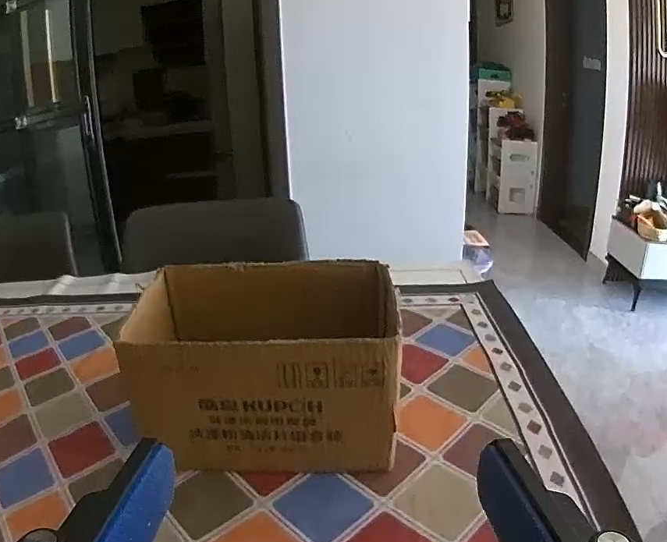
Seen from the camera, the spot at pixel [310, 324] lies at a depth of 50.7 cm.
When the spot at pixel [225, 285] and the open-topped brown cardboard box at [265, 383] are compared by camera distance, the farther is the spot at pixel [225, 285].
Measured point to point, the spot at pixel [272, 380] and the open-topped brown cardboard box at [265, 383] are 0.6 cm apart.
The distance from the spot at pixel [209, 242] to the spot at pixel [594, 326] is 188.9 cm.
Of the two, the spot at pixel [125, 189] and the spot at pixel [580, 122], the farther is the spot at pixel [580, 122].
